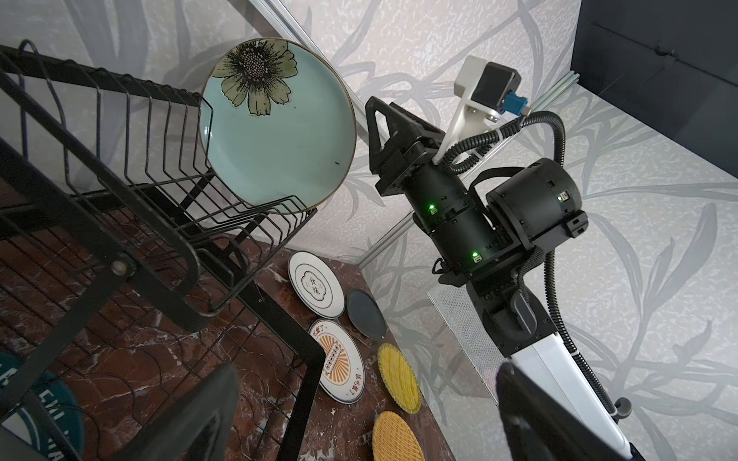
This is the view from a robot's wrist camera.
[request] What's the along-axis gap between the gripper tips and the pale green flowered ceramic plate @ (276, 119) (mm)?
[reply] 303 mm.
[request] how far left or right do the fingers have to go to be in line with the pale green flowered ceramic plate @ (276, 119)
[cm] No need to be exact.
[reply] 12 cm to the left.
